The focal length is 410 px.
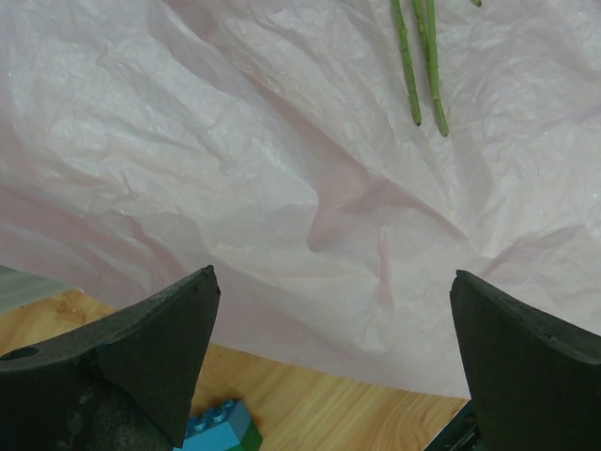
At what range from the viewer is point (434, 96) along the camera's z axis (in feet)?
0.905

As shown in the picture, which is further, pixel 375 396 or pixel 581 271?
pixel 375 396

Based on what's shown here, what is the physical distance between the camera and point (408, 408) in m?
0.301

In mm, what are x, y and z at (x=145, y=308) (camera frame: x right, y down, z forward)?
(-39, 21, 105)

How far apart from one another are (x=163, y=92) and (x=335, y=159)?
0.405ft

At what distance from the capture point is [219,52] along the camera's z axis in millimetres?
232

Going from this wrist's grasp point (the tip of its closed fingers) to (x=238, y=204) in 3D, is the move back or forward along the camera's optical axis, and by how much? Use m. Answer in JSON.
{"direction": "forward", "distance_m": 0.087}

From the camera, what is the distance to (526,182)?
0.887ft

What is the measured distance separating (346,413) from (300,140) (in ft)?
0.686

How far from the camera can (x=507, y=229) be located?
276 millimetres

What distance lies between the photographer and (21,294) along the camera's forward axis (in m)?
0.237

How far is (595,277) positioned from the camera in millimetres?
259

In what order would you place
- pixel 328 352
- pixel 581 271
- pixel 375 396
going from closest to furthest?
1. pixel 328 352
2. pixel 581 271
3. pixel 375 396

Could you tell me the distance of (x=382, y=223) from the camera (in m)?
0.268

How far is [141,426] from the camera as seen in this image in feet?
0.307

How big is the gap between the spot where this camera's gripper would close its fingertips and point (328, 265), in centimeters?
9.6

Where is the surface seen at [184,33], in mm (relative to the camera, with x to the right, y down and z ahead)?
(-62, -103, 224)

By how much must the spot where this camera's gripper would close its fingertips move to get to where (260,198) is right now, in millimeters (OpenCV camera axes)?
(-35, -34, 89)

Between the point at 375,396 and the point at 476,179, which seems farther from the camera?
the point at 375,396

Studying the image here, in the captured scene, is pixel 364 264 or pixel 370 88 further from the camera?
pixel 370 88

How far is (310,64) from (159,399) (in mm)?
240

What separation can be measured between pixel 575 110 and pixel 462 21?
99 mm

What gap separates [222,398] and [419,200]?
21.6cm

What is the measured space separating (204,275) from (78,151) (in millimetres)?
125

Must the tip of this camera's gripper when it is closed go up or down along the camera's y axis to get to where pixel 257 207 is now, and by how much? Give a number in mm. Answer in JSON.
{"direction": "up", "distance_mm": 29}

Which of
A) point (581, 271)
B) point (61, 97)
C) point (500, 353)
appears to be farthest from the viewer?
point (581, 271)

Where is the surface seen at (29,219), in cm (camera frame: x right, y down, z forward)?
(-12.4, -0.3, 19.8)
